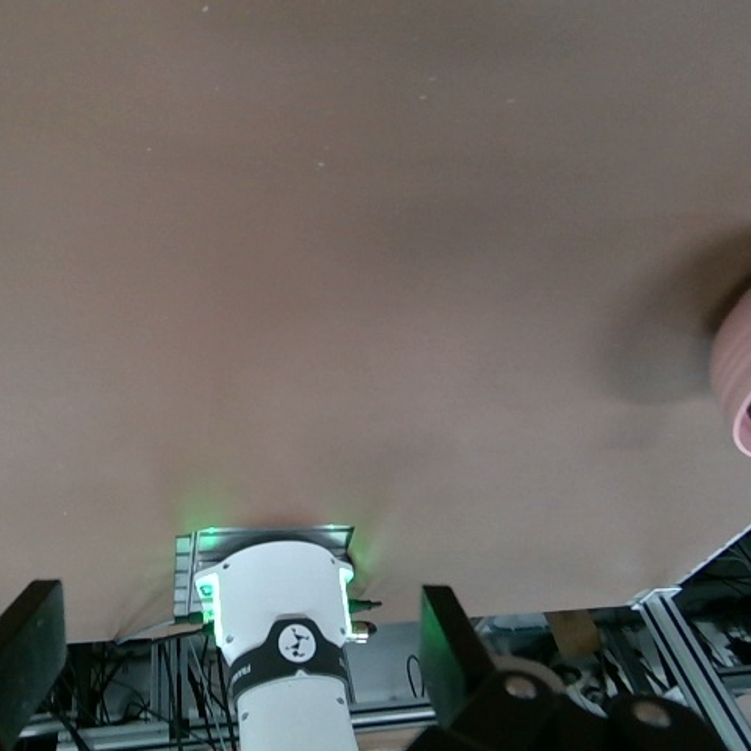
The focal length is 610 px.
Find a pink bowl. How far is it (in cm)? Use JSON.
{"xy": [747, 352], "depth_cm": 44.8}
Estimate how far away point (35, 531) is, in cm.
59.8
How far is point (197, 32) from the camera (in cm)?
31.0
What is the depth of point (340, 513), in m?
0.650
